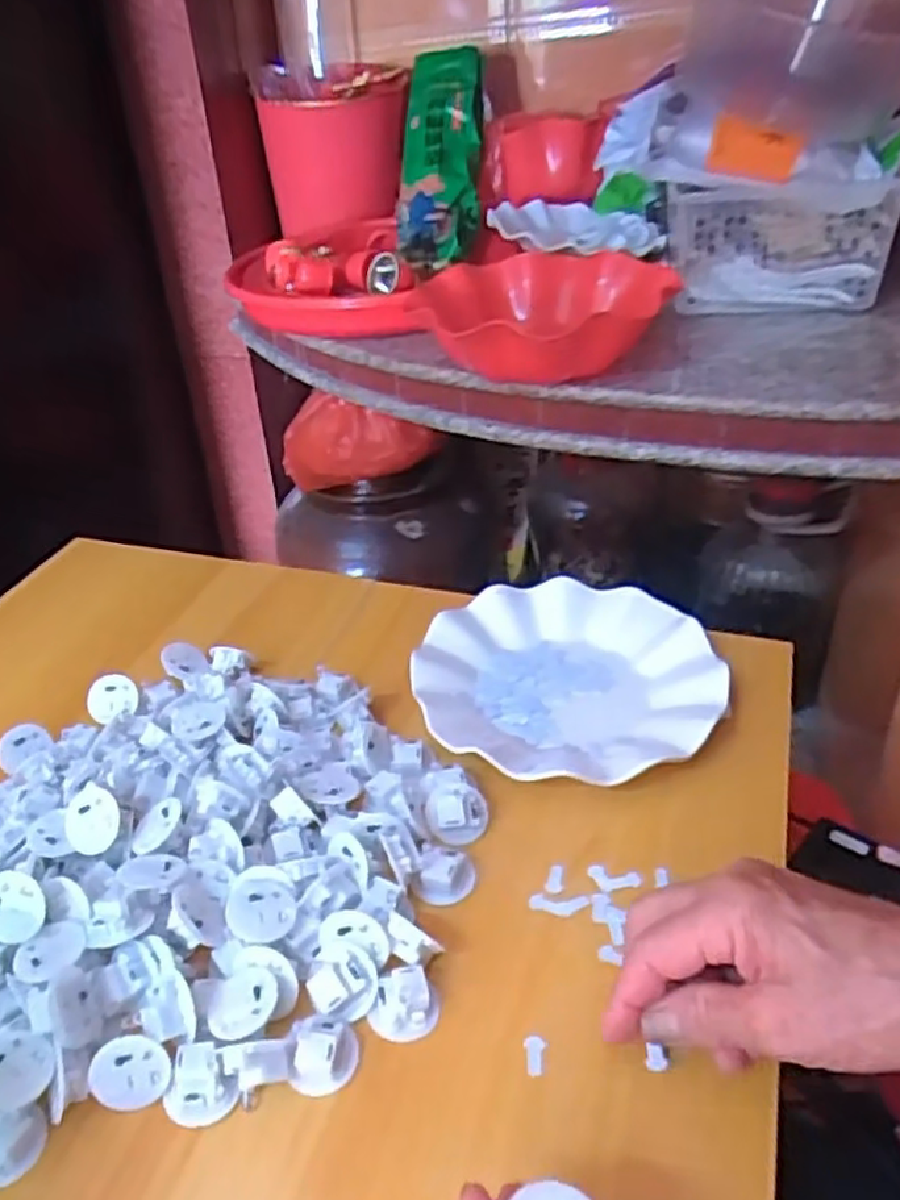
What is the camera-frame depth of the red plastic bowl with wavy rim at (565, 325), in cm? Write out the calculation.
Edge pixels: (419, 287), (681, 287)
True size parallel to the image plane ≈ 23.6 cm
Size in pixels = 681 − 419 = 262 px
Focal length ≈ 880 px
Depth = focal length × true size ÷ size in pixels = 880 × 23.6 ÷ 262 = 79.3 cm
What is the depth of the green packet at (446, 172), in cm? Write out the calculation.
Edge pixels: (446, 49), (436, 269)
True size parallel to the image plane ≈ 25.5 cm
Size in pixels = √((446 − 436)² + (269 − 49)²) = 220 px
Depth = focal length × true size ÷ size in pixels = 880 × 25.5 ÷ 220 = 102.0 cm
